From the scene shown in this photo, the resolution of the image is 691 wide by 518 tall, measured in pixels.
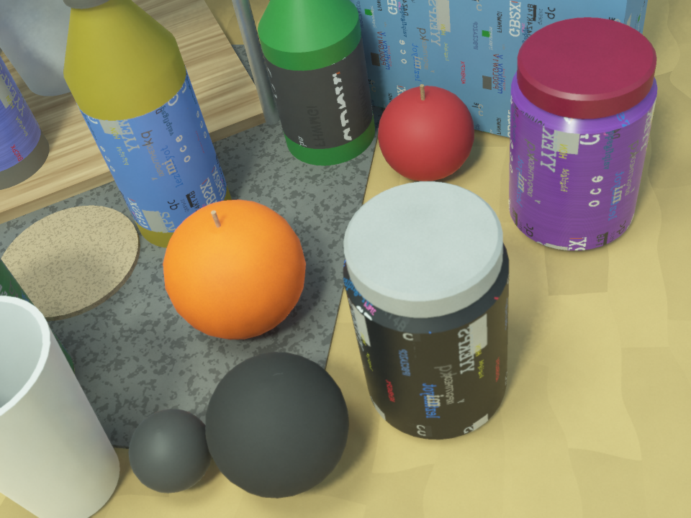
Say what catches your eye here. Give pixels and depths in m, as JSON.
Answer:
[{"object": "coaster", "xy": [73, 259], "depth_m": 0.508}, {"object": "jar", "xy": [430, 306], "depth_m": 0.318}]

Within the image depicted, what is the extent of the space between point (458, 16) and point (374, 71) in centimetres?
8.3

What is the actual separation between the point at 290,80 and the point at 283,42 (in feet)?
0.083

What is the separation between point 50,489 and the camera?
364 millimetres

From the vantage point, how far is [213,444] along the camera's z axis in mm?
360

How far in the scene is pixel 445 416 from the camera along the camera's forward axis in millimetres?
378

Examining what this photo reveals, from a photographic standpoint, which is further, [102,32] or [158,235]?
[158,235]

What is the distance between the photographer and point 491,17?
467 millimetres

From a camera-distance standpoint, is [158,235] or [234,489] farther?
[158,235]

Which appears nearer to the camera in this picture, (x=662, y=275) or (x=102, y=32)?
(x=102, y=32)

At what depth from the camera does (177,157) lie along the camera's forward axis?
45.8cm

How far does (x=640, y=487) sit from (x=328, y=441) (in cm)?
14.6

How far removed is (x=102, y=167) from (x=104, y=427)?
7.84 inches

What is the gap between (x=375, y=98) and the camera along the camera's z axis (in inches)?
22.15

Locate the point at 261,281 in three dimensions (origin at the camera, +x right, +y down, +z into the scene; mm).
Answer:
(-42, 11, 409)

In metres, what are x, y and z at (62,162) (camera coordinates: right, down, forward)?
(-0.196, -0.067, 0.563)

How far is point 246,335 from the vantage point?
1.406 ft

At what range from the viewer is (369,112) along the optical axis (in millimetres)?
530
